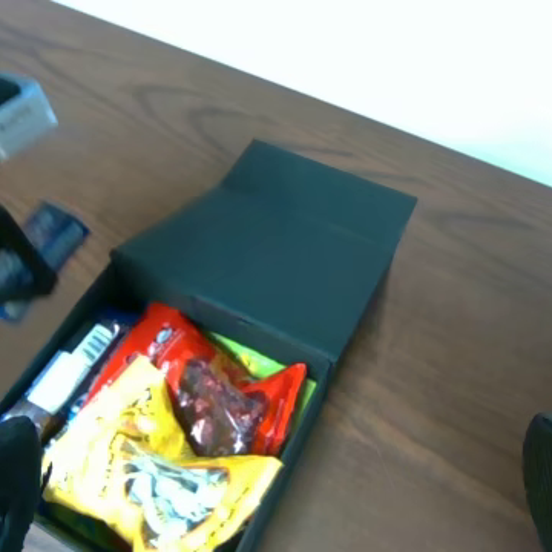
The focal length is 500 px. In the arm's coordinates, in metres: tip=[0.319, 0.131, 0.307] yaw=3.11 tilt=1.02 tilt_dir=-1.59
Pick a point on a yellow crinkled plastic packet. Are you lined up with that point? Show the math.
Yellow crinkled plastic packet: pixel (175, 499)
Where the gripper would land if lowered vertically: below the picture
Error right in the picture: about -0.068 m
Error up in the picture: about 0.031 m
Picture right, in the arm's axes = (cos(yaw), sin(yaw)) = (cos(3.11), sin(3.11)) = (-1.000, 0.032)
Picture up, in the arm's axes = (-sin(yaw), cos(yaw)) = (-0.032, -1.000)
Move = error right * picture right + error up * picture up = -0.068 * (-1.000, 0.032) + 0.031 * (-0.032, -1.000) = (0.067, -0.033) m
Goal = tip + move = (0.319, 0.131) + (0.067, -0.033) = (0.386, 0.098) m
Length of the move = sqrt(0.067^2 + (-0.033)^2) = 0.075 m
Lined up (within 0.02 m)? 0.075 >= 0.02, so no
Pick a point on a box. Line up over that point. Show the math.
Box: pixel (267, 259)
Where the gripper would land if lowered vertically: below the picture
Error right in the picture: about -0.015 m
Error up in the picture: about 0.237 m
Picture right, in the arm's axes = (cos(yaw), sin(yaw)) = (cos(3.11), sin(3.11)) = (-1.000, 0.032)
Picture up, in the arm's axes = (-sin(yaw), cos(yaw)) = (-0.032, -1.000)
Move = error right * picture right + error up * picture up = -0.015 * (-1.000, 0.032) + 0.237 * (-0.032, -1.000) = (0.007, -0.237) m
Goal = tip + move = (0.319, 0.131) + (0.007, -0.237) = (0.326, -0.106) m
Length of the move = sqrt(0.007^2 + (-0.237)^2) = 0.237 m
Lined up to begin with (within 0.02 m)? 0.237 >= 0.02, so no
